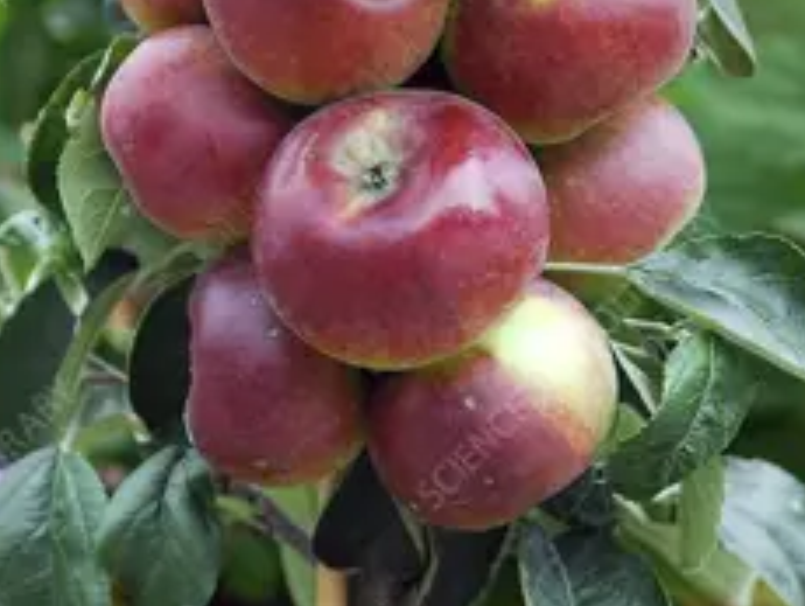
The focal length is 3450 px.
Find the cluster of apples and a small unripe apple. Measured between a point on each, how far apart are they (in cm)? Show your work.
Cluster of apples: pixel (439, 159), depth ~ 79.5 cm
Small unripe apple: pixel (400, 225), depth ~ 78.8 cm
Gap in the image plane ~ 1.7 cm
Depth gap = 79.5 - 78.8 = 0.7 cm
Distance = sqrt(gap in the image plane**2 + depth gap**2) = sqrt(1.7**2 + 0.7**2) = 1.8 cm
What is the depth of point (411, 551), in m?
0.898
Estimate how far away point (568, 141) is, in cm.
85.0
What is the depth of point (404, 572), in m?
0.899
